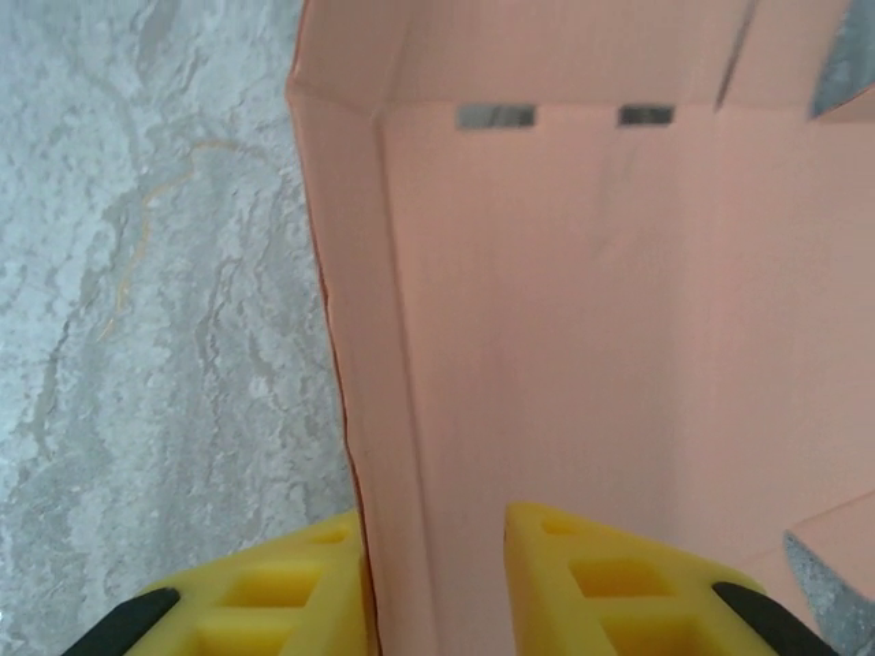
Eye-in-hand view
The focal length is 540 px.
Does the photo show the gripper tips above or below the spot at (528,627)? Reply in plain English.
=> The gripper tips appear above the spot at (528,627) in the photo.
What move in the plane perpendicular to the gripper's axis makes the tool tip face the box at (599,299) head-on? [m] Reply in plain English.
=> The in-plane displacement between the gripper axis and the box at (599,299) amounts to 0.05 meters right and 0.01 meters up.
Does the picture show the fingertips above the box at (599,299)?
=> No.
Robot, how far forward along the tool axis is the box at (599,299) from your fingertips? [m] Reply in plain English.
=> The fingertips would come level with the box at (599,299) after a forward move of 0.08 meters.
